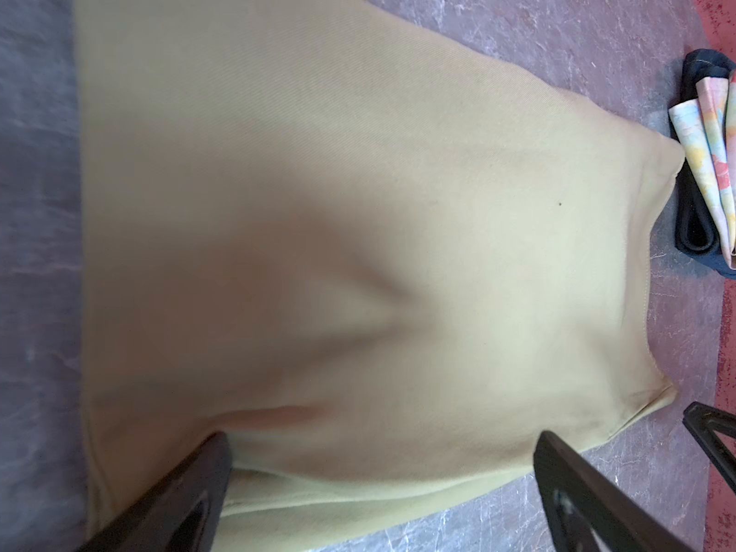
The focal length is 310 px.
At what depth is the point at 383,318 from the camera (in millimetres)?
124

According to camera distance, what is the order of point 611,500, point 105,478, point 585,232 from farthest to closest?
point 585,232, point 105,478, point 611,500

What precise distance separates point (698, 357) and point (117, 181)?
0.649m

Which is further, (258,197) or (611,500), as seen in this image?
(258,197)

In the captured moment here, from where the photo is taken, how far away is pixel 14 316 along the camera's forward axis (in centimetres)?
7.9

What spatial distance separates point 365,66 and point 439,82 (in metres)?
0.036

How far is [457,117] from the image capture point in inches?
5.39

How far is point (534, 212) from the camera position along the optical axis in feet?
0.539

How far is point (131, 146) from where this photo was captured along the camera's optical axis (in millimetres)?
87

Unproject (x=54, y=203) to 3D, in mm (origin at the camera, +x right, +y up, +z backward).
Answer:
(-79, 17, -82)

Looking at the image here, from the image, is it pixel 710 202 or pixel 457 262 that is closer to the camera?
pixel 457 262

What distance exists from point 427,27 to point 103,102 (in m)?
0.129

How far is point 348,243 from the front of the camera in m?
0.115

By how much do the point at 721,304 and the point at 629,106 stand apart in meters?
0.448

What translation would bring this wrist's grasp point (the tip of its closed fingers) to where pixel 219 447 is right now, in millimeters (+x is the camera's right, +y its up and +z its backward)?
(-46, 4, 2)

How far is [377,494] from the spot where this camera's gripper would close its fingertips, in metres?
0.046

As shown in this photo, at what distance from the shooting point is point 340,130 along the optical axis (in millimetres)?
112

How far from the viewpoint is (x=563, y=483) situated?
0.255 ft

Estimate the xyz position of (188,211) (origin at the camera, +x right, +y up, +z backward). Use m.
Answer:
(-0.052, 0.018, -0.093)

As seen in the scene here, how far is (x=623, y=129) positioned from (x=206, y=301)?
0.956ft

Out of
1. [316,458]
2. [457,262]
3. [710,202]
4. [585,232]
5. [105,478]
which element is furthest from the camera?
[710,202]

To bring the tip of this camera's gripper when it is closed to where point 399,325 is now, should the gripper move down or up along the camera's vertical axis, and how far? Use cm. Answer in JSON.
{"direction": "up", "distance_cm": 3.1}

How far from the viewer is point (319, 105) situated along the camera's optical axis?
10.8 centimetres

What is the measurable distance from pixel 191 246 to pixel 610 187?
25.7 centimetres

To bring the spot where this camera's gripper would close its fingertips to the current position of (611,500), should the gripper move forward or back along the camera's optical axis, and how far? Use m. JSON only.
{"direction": "back", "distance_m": 0.030}

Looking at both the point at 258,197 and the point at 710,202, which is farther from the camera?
the point at 710,202

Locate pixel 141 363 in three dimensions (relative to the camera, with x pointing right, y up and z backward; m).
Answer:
(-0.062, -0.023, -0.089)
